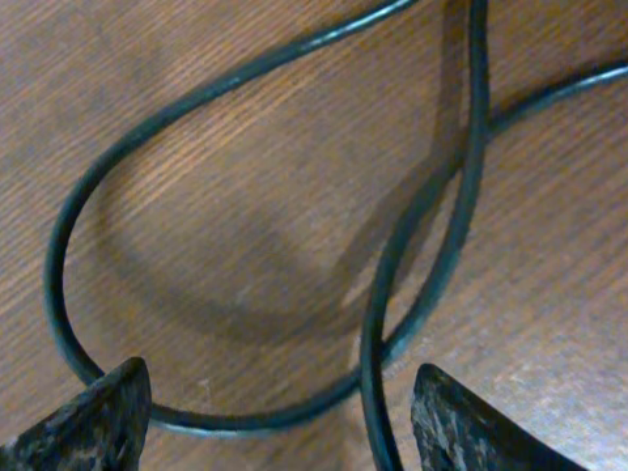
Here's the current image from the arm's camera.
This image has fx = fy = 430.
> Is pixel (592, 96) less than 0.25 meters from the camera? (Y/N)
Y
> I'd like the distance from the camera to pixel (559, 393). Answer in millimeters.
~122 millimeters
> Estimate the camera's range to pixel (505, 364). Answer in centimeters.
~12.5 centimeters
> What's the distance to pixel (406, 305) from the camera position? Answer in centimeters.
~13.0 centimeters
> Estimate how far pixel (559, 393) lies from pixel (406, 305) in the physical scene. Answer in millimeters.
~47 millimeters
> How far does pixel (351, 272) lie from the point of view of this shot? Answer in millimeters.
~133 millimeters
